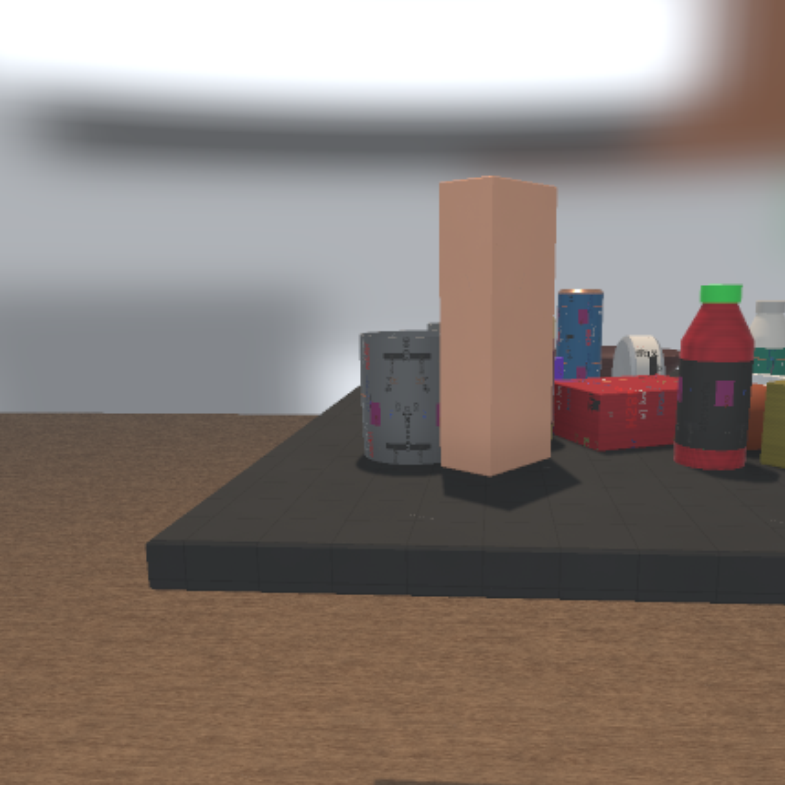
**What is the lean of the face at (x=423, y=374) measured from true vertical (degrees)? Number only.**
0

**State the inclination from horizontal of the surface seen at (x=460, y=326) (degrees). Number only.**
90

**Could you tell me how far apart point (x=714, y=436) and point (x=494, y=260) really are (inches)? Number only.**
8

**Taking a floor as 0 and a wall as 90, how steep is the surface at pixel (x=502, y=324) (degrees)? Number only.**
90

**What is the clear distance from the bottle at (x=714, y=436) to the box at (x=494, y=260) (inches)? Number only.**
4

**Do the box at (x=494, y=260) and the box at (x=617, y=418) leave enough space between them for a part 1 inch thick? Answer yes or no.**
yes

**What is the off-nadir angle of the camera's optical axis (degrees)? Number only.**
82

